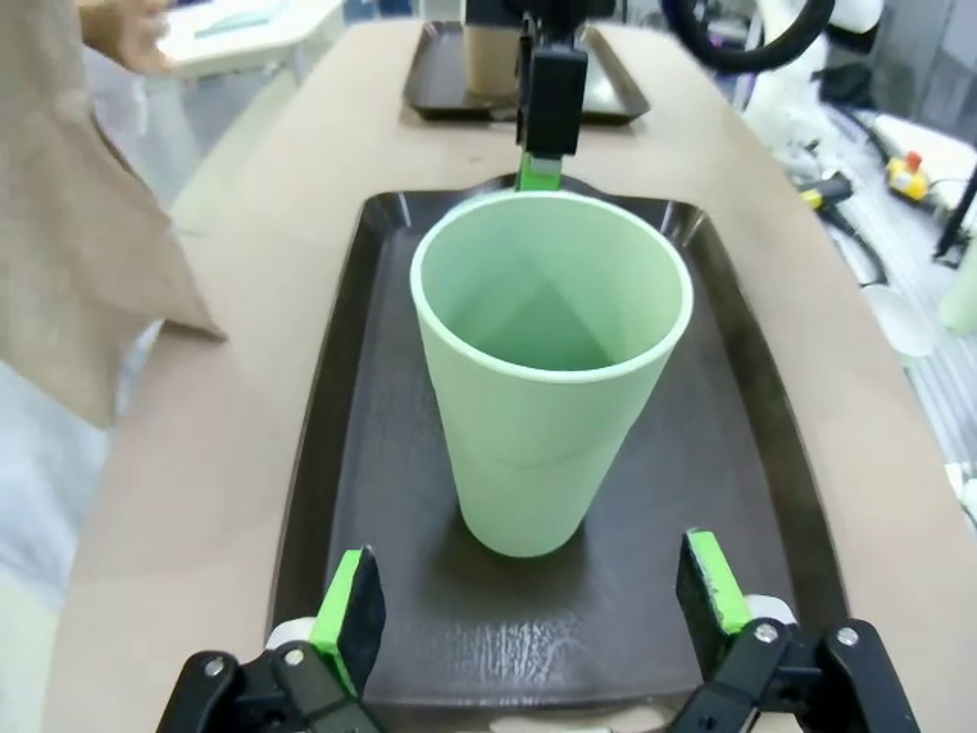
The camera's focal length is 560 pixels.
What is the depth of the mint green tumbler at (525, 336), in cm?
21.8
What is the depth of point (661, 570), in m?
0.269
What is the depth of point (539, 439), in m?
0.165
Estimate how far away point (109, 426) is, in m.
0.325
